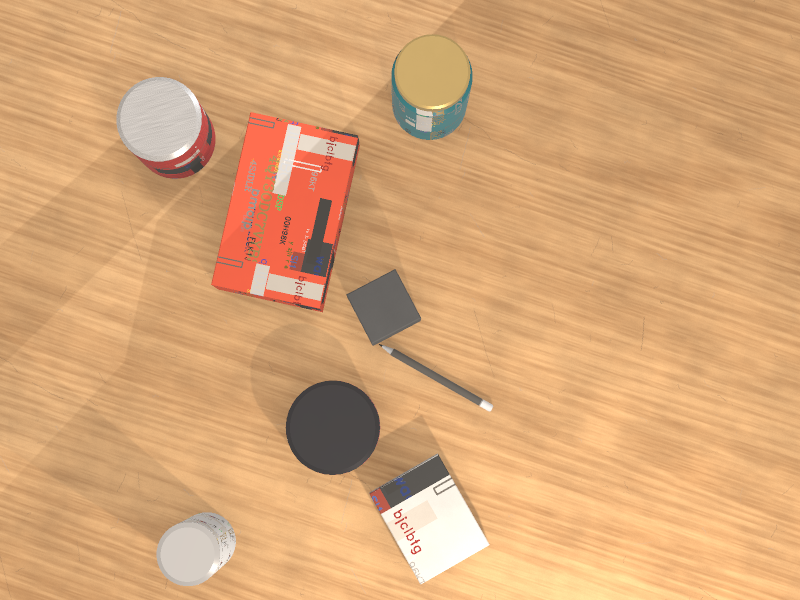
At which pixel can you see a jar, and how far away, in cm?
[430, 86], 131.5 cm

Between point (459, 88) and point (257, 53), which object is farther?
point (257, 53)

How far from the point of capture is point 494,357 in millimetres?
1441

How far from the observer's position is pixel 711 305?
4.739 ft

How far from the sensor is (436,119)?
1.349 m

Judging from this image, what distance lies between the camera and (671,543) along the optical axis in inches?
56.26

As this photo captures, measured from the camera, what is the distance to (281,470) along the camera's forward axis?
143.4 cm

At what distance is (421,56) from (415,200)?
0.176 meters

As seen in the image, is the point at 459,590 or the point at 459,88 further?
the point at 459,590

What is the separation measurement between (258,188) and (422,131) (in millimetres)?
157

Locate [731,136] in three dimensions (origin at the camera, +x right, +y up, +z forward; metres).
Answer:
(0.310, 0.153, 1.456)

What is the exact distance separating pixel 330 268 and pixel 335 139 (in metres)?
0.117

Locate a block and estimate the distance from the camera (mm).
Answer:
[384, 307], 1394 mm

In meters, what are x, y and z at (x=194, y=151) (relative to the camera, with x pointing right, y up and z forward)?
(-0.181, 0.131, 1.371)

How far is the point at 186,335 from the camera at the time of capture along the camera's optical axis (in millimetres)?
1442

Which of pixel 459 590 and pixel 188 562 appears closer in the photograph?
pixel 188 562

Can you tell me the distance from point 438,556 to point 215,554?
0.216 meters

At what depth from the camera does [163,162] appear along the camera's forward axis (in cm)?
135.3

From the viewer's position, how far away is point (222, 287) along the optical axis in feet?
4.571
